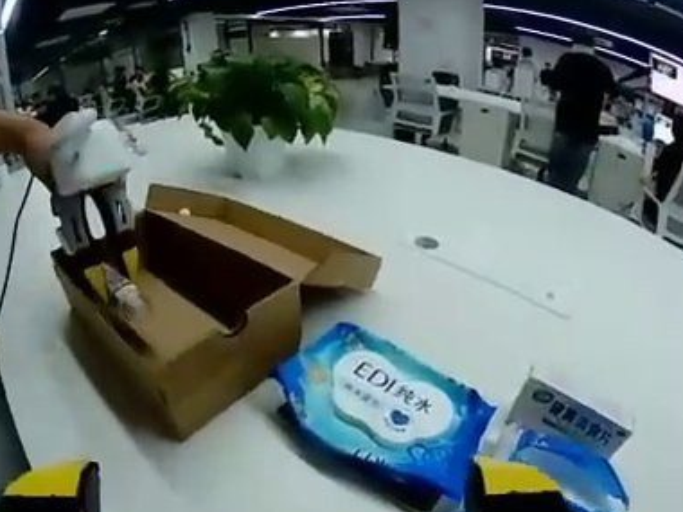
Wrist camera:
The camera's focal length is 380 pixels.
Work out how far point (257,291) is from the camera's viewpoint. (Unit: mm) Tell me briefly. 373 millimeters or so.
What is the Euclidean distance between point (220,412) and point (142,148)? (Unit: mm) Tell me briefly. 1129 millimeters or so.
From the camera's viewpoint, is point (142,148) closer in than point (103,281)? nope
